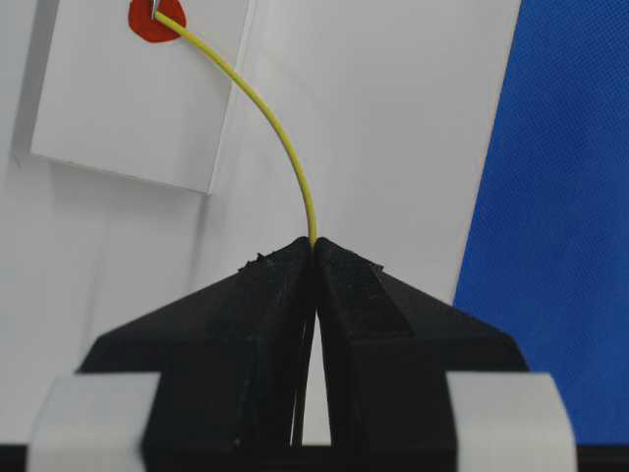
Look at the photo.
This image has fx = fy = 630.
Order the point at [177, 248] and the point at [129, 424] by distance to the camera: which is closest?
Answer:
The point at [129, 424].
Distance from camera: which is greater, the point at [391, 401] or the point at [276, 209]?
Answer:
The point at [276, 209], it's more distant.
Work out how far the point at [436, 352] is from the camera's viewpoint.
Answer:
Approximately 2.9 inches.
